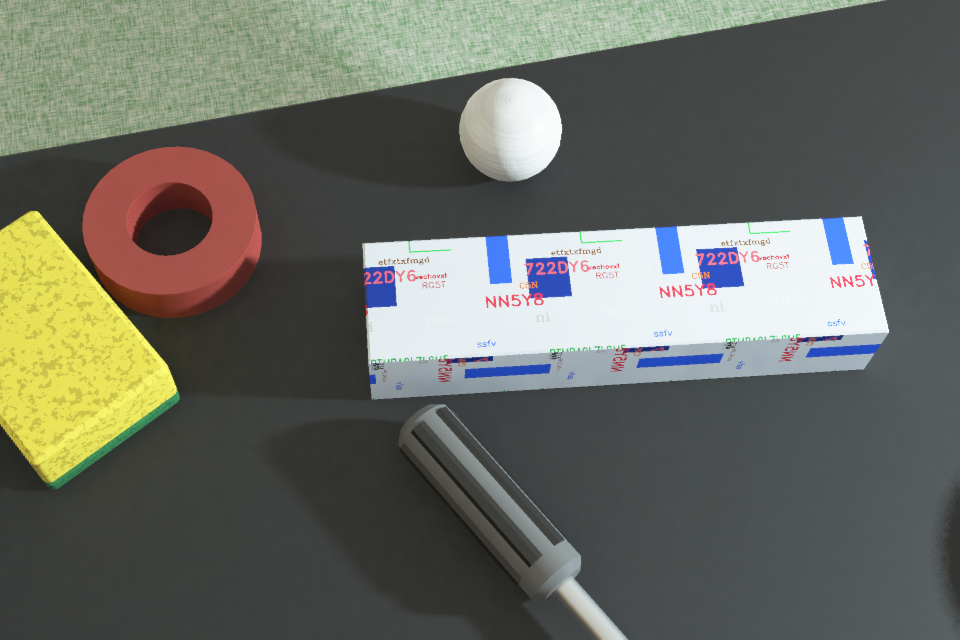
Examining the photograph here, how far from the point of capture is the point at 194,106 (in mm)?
1668

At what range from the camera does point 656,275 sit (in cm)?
49.1

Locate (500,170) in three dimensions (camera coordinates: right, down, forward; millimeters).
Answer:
(8, -57, 523)

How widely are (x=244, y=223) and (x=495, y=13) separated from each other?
129.1 centimetres

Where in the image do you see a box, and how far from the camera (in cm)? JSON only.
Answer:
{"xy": [620, 307], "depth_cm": 48.5}

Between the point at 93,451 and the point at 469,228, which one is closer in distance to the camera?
the point at 93,451

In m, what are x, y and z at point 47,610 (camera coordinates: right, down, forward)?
(-0.146, 0.098, 0.463)

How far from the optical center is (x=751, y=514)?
1.597ft

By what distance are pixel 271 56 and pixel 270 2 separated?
0.280 feet

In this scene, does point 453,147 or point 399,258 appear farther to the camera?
point 453,147

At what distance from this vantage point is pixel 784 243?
19.64 inches

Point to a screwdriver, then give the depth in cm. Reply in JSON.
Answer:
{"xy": [499, 514], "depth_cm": 45.9}

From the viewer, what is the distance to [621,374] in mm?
499

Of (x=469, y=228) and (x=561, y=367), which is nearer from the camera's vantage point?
(x=561, y=367)

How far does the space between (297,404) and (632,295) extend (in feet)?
0.420

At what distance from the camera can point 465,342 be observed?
0.477 meters

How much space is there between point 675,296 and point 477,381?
77 millimetres

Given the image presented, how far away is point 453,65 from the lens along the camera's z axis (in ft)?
5.606

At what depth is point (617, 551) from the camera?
1.571 ft
